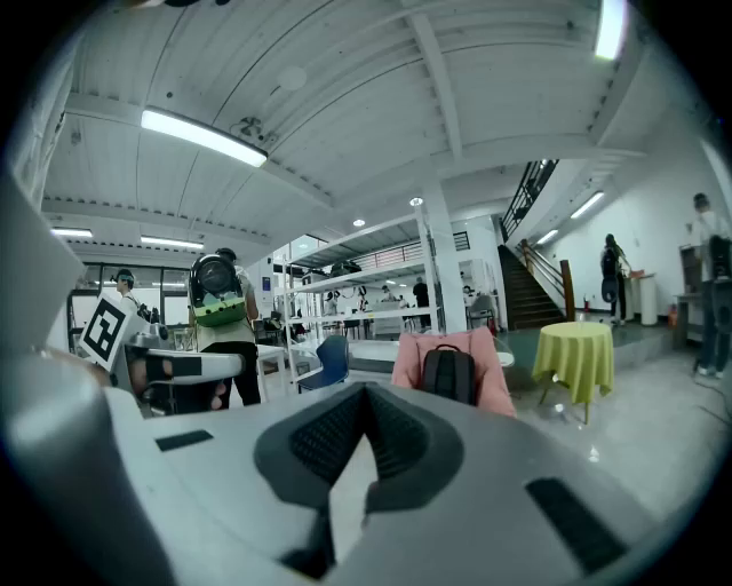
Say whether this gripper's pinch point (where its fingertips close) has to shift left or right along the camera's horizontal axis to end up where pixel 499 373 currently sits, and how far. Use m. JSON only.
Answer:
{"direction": "right", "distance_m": 0.724}

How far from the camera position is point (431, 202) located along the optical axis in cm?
180.2

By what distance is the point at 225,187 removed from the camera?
1739 mm

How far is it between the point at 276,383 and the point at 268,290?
3483mm

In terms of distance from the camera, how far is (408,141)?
1.588m

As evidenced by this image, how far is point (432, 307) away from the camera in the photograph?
4.505 feet

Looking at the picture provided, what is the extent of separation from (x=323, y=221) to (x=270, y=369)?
326.3 cm

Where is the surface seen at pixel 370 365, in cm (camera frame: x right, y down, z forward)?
(3.7, 104.4, 242.4)

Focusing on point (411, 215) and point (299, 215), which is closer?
point (411, 215)

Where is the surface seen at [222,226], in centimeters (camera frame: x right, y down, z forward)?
(-279.4, -132.3, 261.6)

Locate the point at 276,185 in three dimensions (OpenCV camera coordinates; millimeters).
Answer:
(-1293, -1541, 2040)

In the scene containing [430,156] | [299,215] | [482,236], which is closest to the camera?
[430,156]

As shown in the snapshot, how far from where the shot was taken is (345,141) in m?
1.535

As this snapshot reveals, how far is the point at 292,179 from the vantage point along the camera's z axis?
1862 millimetres

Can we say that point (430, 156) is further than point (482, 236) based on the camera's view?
No

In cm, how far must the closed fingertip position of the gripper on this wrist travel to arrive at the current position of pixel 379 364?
247.2

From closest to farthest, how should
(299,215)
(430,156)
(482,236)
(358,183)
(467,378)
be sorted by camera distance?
(467,378), (430,156), (358,183), (299,215), (482,236)

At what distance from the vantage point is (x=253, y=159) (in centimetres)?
120.4

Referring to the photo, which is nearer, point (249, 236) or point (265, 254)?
point (249, 236)

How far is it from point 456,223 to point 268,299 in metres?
8.200

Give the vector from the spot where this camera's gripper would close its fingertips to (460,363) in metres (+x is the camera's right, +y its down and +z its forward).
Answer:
(0.506, 0.317, 0.720)

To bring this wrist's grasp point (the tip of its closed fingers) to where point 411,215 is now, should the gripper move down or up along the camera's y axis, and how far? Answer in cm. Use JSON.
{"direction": "up", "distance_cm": 77.3}

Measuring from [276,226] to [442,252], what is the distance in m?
3.137

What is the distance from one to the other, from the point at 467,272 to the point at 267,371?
699.3 cm

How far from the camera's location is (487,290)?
3.461 metres

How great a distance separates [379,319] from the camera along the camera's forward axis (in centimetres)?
271.3

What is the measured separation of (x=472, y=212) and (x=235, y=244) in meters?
8.709
